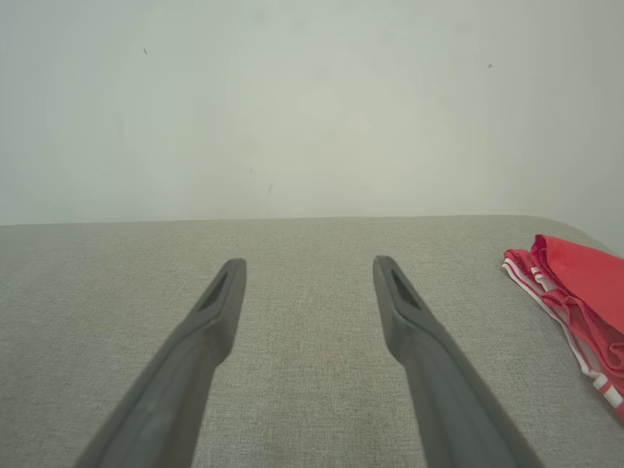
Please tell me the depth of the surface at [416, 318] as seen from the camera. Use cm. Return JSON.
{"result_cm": 8.2}
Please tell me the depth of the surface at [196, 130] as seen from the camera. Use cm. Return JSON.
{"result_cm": 59.9}
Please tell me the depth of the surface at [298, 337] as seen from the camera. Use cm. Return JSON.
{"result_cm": 25.2}
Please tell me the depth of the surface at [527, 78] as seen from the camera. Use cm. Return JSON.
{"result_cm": 52.2}
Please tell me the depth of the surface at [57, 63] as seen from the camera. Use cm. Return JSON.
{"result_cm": 57.1}
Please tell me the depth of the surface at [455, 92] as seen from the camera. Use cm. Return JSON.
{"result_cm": 54.0}
